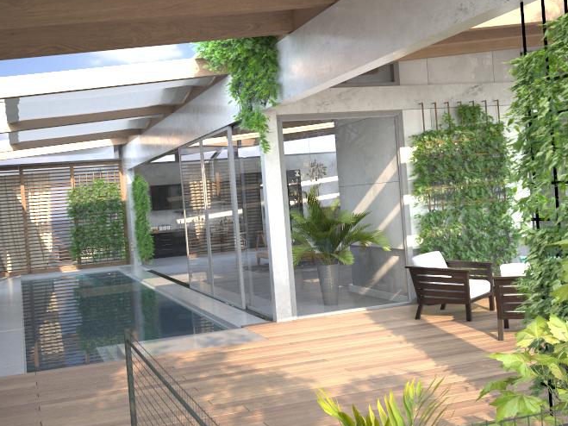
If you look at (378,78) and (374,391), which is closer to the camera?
(374,391)

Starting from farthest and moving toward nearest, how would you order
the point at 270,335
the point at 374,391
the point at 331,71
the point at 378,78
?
the point at 378,78 > the point at 270,335 > the point at 331,71 > the point at 374,391

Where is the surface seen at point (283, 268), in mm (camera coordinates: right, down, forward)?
(-12, 715, 9833)

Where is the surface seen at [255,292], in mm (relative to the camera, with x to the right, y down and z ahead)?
(-408, 1140, 10933)

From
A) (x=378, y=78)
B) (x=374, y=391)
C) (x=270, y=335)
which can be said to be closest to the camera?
(x=374, y=391)

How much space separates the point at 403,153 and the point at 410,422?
27.2 ft

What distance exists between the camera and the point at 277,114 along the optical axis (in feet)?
32.2

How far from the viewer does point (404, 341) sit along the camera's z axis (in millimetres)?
7981

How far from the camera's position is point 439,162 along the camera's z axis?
10.4 meters

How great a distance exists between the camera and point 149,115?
1600 cm

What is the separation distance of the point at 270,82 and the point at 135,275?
34.9ft

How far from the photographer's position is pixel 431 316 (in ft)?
30.8

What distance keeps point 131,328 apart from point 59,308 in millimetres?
3473

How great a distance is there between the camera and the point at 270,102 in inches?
350

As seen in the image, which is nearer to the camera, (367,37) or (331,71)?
(367,37)

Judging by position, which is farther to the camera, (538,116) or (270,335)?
(270,335)

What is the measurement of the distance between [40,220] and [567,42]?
19.9 m

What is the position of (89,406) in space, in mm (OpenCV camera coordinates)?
(-1601, 1590, 6258)

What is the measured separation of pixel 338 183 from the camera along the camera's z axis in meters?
10.2

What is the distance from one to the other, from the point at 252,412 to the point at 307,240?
14.6 feet

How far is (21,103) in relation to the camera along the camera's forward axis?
12.3m

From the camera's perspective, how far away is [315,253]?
10.0 meters

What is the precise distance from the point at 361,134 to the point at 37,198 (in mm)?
14098
